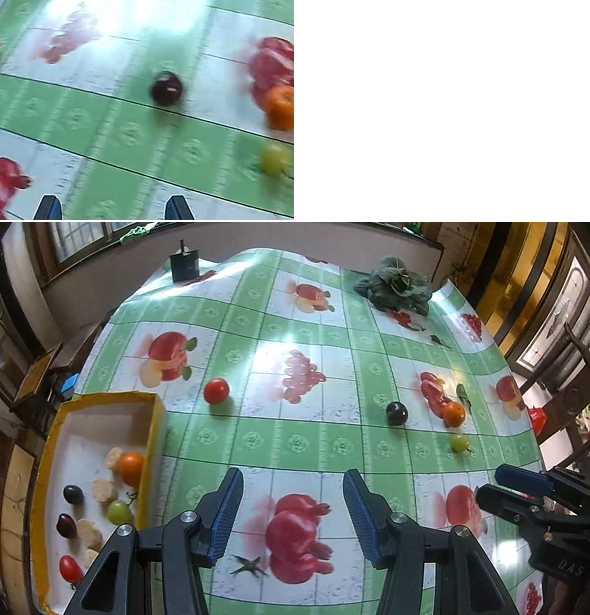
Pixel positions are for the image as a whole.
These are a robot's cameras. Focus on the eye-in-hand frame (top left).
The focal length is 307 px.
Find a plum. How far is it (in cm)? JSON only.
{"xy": [166, 87], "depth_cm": 23.8}
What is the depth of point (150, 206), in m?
0.220
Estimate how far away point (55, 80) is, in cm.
29.5
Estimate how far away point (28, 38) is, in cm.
33.5
